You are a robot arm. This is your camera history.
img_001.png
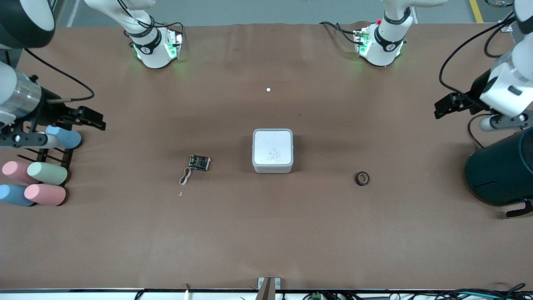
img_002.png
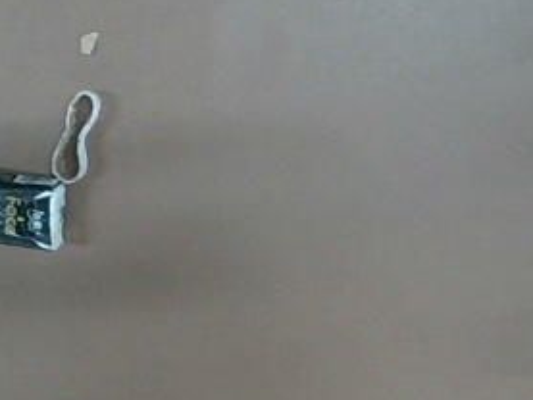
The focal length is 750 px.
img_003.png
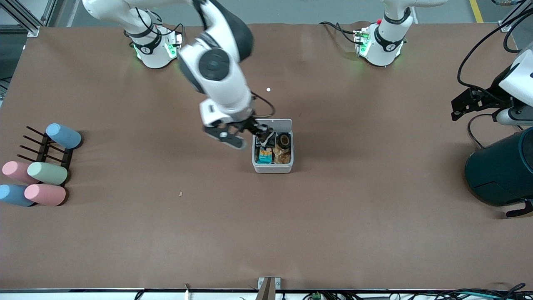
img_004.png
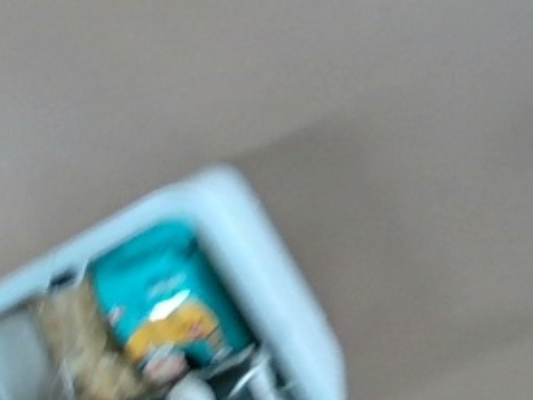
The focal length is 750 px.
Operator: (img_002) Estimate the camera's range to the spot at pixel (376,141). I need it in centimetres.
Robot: 57.4
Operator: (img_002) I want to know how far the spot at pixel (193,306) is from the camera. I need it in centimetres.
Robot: 60.4
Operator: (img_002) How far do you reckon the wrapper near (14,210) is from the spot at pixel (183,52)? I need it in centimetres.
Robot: 17.4
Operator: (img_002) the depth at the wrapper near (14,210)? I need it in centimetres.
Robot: 55.4
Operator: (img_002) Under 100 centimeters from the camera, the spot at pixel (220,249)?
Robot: Yes
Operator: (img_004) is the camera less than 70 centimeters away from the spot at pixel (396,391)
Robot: Yes
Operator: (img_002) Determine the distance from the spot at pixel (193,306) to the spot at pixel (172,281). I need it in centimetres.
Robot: 2.7
